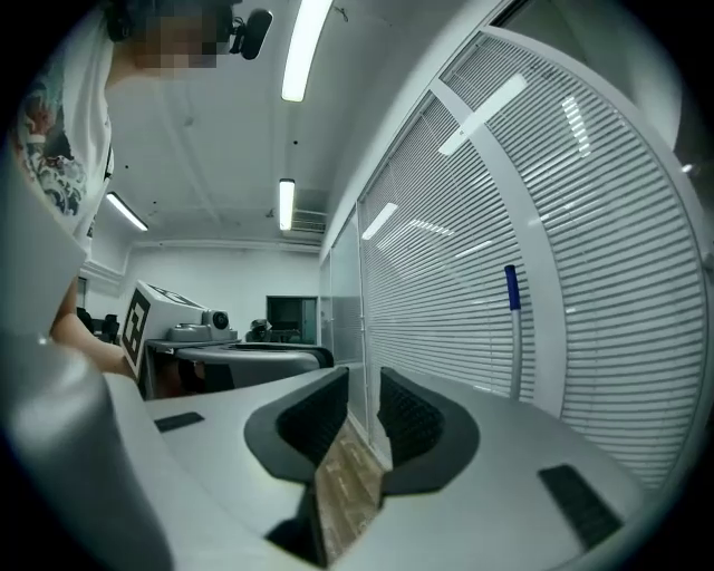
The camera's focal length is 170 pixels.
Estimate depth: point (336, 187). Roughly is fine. About 257 cm.
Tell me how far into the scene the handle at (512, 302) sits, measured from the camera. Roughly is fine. Roughly 37 cm.
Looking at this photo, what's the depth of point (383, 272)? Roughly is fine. It's roughly 117 cm from the lens.
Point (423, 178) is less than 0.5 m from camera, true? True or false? False.
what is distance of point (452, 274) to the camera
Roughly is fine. Approximately 64 cm.
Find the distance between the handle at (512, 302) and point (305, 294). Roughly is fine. The distance is about 393 cm.
